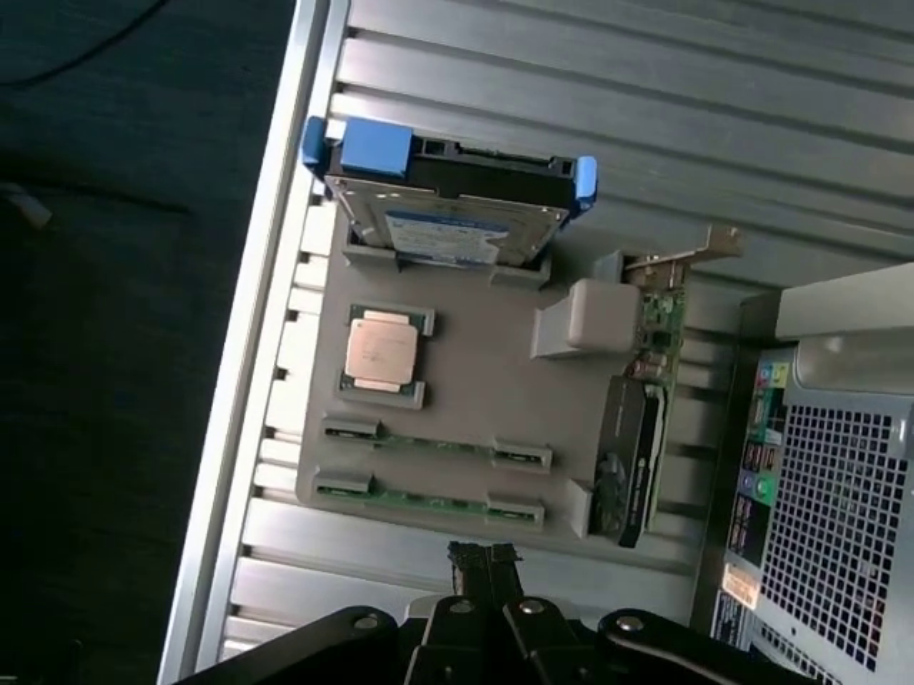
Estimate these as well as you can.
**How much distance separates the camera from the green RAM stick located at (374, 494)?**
0.354 metres

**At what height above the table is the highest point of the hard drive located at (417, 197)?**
0.168 metres

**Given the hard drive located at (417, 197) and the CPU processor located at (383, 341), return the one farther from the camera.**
The CPU processor

